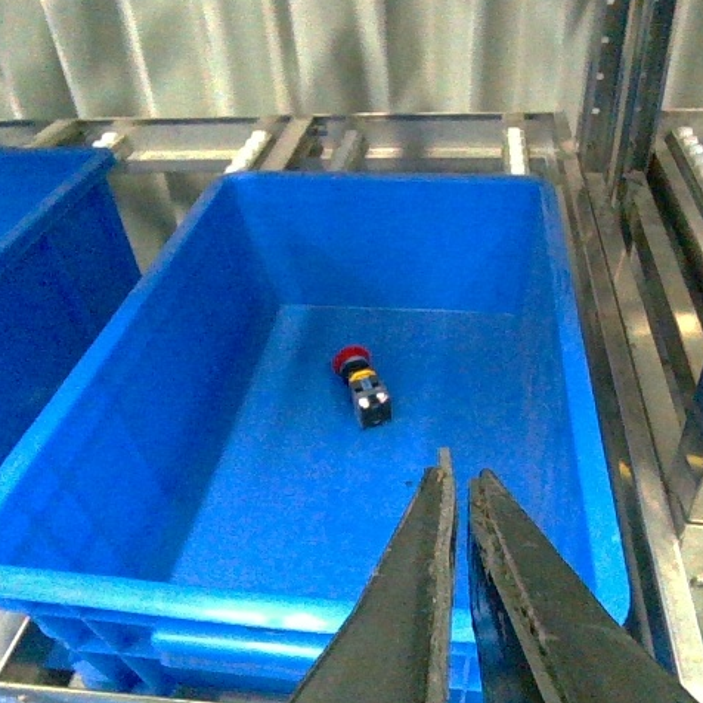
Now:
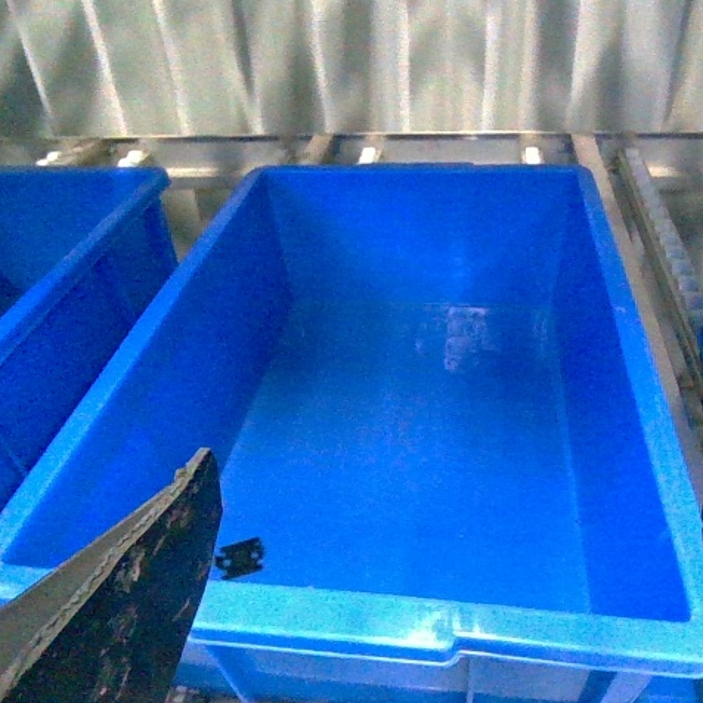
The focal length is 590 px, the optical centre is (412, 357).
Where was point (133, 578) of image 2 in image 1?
on the gripper
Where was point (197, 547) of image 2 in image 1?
on the gripper
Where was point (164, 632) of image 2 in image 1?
on the gripper
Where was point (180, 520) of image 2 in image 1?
on the gripper
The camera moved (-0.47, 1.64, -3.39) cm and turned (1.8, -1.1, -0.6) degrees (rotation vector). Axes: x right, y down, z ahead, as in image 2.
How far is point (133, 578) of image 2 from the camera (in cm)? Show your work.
Match in image 1: it moves with the camera, so can't triangulate
Depth by eye ≈ 7.5 cm
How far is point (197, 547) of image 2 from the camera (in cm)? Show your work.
Match in image 1: it moves with the camera, so can't triangulate
Depth by eye ≈ 9.0 cm
